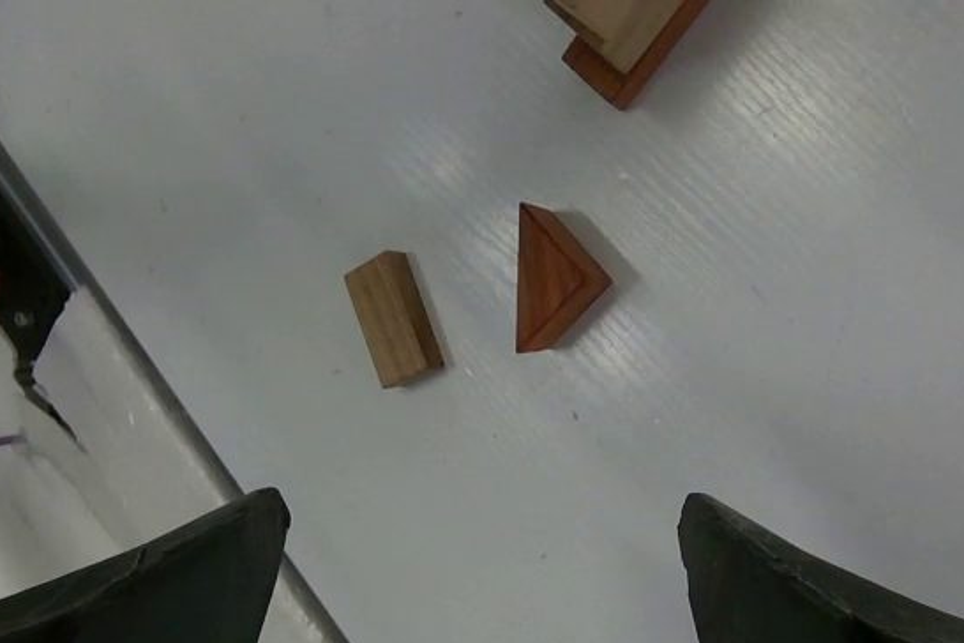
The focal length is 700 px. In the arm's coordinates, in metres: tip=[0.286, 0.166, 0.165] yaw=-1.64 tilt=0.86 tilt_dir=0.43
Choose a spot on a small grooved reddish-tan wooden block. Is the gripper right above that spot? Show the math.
Small grooved reddish-tan wooden block: at (391, 310)
Going straight down, the gripper lands at: (681, 418)
Gap right in the picture ≈ -0.135 m
Gap up in the picture ≈ 0.043 m
Picture right, in the arm's axes = (cos(yaw), sin(yaw)) = (cos(-1.64), sin(-1.64)) = (-0.069, -0.998)
Picture up, in the arm's axes = (-sin(yaw), cos(yaw)) = (0.998, -0.069)
Move = gap right × picture right + gap up × picture up = -0.135 × (-0.069, -0.998) + 0.043 × (0.998, -0.069) = (0.052, 0.132) m
Target = tip + move = (0.286, 0.166) + (0.052, 0.132) = (0.338, 0.298) m
Length of the move = √(0.052² + 0.132²) = 0.142 m
Lined up (within 0.02 m)? 0.142 ≥ 0.02, so no
